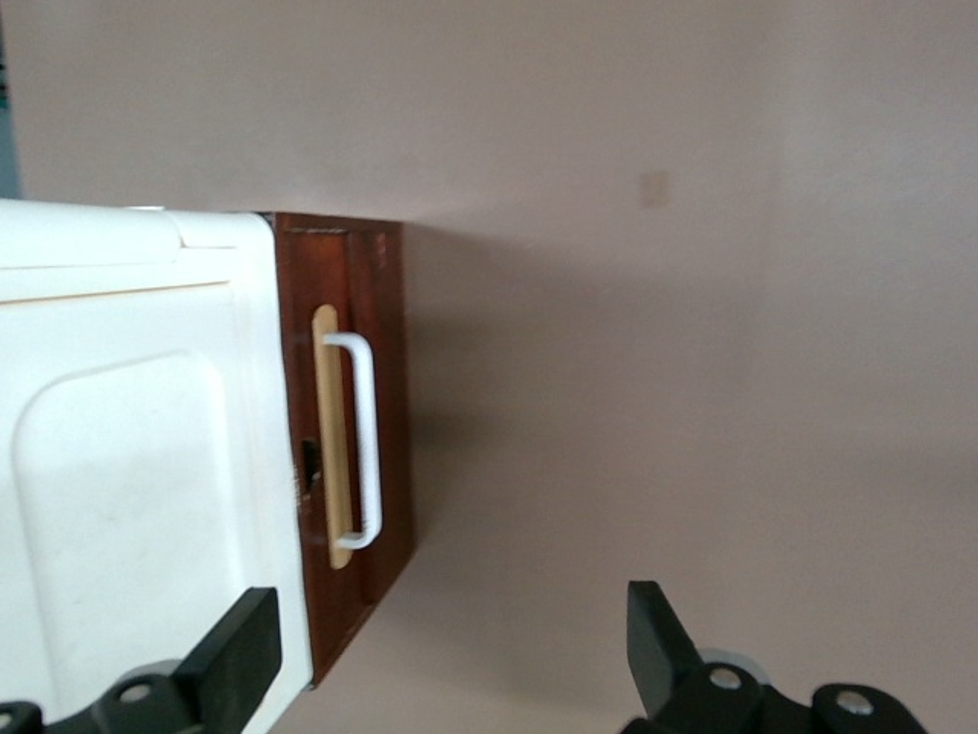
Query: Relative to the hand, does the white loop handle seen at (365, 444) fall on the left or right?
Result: left
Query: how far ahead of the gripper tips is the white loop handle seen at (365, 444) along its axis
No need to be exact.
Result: approx. 0.28 m
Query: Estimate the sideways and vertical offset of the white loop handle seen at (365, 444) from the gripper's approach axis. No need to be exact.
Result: left 0.08 m; down 0.04 m
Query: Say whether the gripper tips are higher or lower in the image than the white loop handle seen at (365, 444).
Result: lower
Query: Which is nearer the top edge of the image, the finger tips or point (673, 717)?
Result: the finger tips
